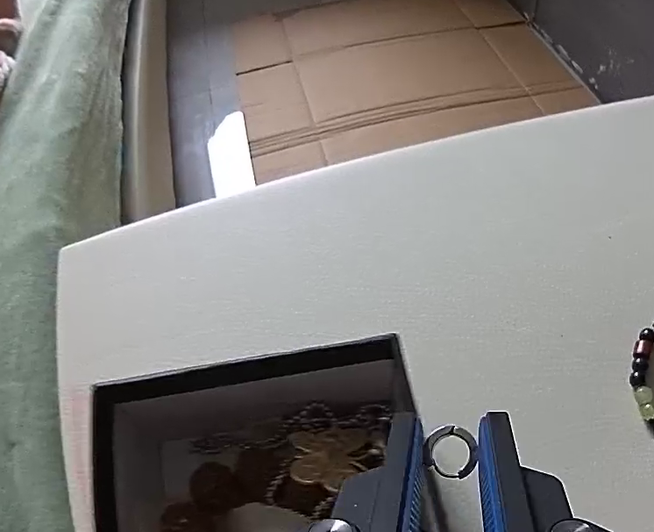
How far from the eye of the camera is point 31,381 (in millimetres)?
236

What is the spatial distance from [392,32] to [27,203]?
3.314ft

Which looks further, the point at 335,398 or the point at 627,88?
the point at 627,88

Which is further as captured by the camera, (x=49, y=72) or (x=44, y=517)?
(x=49, y=72)

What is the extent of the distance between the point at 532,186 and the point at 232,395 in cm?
18.6

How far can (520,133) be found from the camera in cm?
28.8

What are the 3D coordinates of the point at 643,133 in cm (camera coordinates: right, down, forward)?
(18.8, -8.4, 28.0)

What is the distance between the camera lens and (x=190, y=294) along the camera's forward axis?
0.250m

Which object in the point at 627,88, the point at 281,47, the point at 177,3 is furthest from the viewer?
the point at 177,3

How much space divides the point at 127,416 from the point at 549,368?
0.167 m

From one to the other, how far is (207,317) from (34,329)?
0.333 feet

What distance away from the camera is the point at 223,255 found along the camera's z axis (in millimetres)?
261

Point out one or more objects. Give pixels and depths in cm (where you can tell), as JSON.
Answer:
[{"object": "bracelet", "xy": [644, 399]}, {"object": "open black jewelry box", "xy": [249, 372], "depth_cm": 16.8}, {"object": "small silver ring", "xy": [431, 456]}]

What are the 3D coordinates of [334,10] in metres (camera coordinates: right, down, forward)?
(-0.006, -0.620, 1.216)

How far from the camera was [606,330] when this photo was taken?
21.5 centimetres

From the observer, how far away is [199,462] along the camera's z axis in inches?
7.30

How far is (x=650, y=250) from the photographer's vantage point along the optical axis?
234 millimetres

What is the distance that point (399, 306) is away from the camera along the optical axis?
0.771ft
